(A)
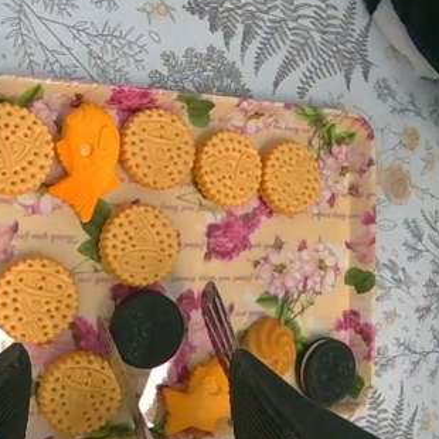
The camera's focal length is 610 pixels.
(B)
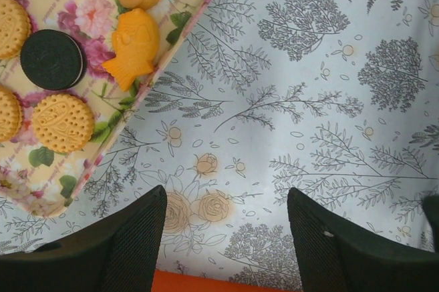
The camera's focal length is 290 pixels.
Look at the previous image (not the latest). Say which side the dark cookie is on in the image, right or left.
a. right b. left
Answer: b. left
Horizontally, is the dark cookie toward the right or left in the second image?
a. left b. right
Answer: a. left
